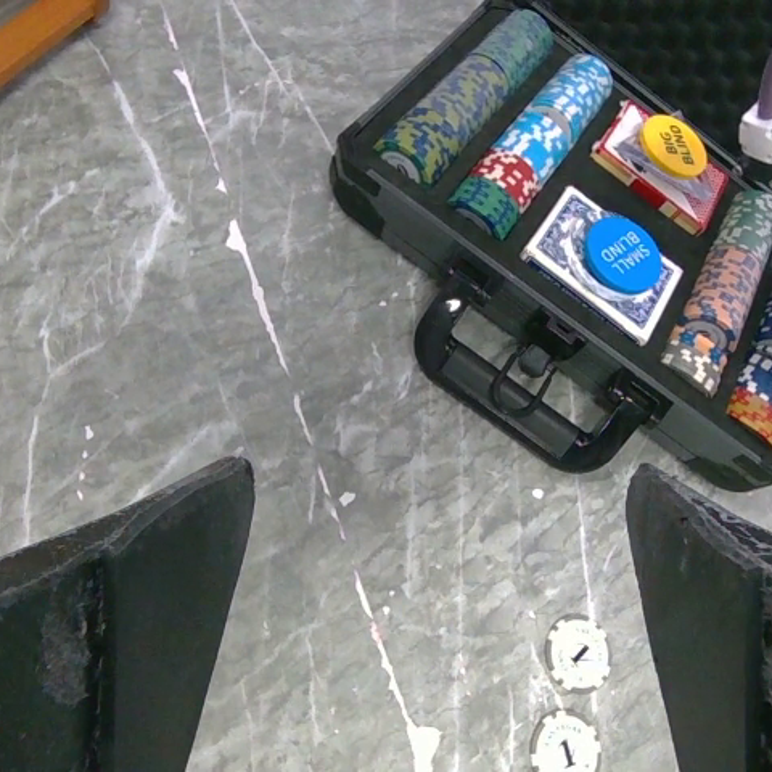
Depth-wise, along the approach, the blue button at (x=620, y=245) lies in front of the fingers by 24.0 centimetres.
